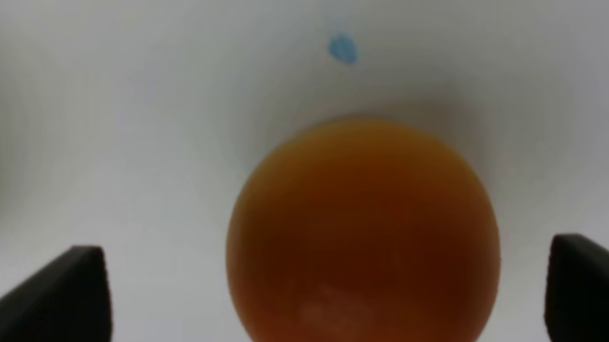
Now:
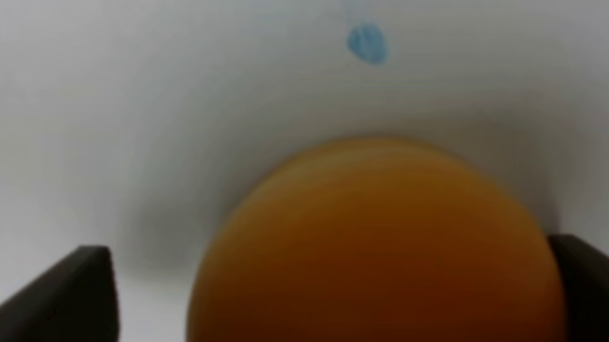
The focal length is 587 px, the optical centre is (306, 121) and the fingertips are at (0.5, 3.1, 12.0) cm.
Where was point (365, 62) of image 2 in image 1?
[343, 64]
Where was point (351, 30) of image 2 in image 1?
[332, 41]
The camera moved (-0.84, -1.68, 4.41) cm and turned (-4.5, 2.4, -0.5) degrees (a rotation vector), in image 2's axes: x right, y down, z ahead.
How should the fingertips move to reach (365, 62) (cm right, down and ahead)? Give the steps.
Same point in image 1: (343, 64)
Lens distortion: small
Without the rotation = (343, 64) rotated by (4.5, -2.4, 0.5) degrees = (319, 17)
Disparity in x = 319 − 365 = -46 px
Pixels from centre = 319 − 306 = 13 px
Depth = (focal length × move right − pixels from centre × move ahead) / disparity = (587 × (-0.84) − 13 × 4.41) / (-46) = (-493.08 − 57.33) / (-46) = -550.41 / (-46) = 12.0 cm
Right of the camera = (x − centre x) × depth / focal length = (365 − 306) × 12.0 / 587 = 1.2 cm
Down from the camera = (y − centre y) × depth / focal length = (62 − 121) × 12.0 / 587 = -1.2 cm
Offset = (right, down, depth) − fingertips = (1.2, -1.2, 12.0) − (0.5, 3.1, 12.0) = (0.7, -4.3, 0.0) cm
Is that point where the fingertips would close? no
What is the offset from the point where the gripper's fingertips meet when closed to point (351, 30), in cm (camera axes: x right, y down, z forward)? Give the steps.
Same point in image 1: (332, 41)
Lens distortion: small
Without the rotation = (332, 41) rotated by (4.5, -2.4, 0.5) degrees = (308, -6)
Disparity in x = 308 − 351 = -43 px
Pixels from centre = 308 − 306 = 2 px
Depth = (focal length × move right − pixels from centre × move ahead) / disparity = (587 × (-0.84) − 2 × 4.41) / (-43) = (-493.08 − 8.82) / (-43) = -501.9 / (-43) = 11.7 cm
Right of the camera = (x − centre x) × depth / focal length = (351 − 306) × 11.7 / 587 = 0.9 cm
Down from the camera = (y − centre y) × depth / focal length = (30 − 121) × 11.7 / 587 = -1.8 cm
Offset = (right, down, depth) − fingertips = (0.9, -1.8, 11.7) − (0.5, 3.1, 12.0) = (0.4, -4.9, -0.3) cm
Is that point where the fingertips would close? no
